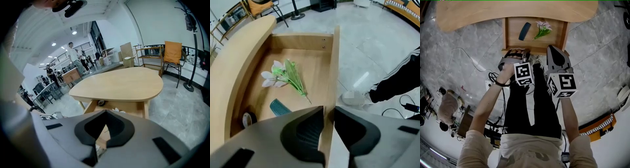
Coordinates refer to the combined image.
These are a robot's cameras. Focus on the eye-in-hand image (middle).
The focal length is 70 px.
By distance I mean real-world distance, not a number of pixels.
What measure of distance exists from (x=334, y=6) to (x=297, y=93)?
185.7 cm

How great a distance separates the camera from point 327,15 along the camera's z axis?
96.3cm

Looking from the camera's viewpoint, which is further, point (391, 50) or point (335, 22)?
point (335, 22)

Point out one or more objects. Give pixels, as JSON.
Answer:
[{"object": "flower", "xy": [287, 75]}, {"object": "tape roll", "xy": [247, 118]}]

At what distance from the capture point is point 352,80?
0.532 m

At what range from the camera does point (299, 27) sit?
93.9cm

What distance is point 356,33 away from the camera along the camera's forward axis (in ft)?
2.285

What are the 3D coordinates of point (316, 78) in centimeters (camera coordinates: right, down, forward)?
(0.3, -1.3, 18.4)

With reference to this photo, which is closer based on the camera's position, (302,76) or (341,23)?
(302,76)

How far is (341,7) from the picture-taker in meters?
1.057

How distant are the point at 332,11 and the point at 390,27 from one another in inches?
47.09

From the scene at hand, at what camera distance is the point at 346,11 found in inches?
37.66

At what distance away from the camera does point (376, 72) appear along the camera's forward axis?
1.652 ft

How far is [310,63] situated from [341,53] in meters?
0.565

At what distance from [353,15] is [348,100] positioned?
4.904 feet

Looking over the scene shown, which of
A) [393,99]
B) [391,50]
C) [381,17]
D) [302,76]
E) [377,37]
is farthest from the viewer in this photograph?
[381,17]

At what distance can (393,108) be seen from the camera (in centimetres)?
37.9

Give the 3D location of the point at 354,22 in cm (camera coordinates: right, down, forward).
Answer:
(59.0, -96.2, 79.6)
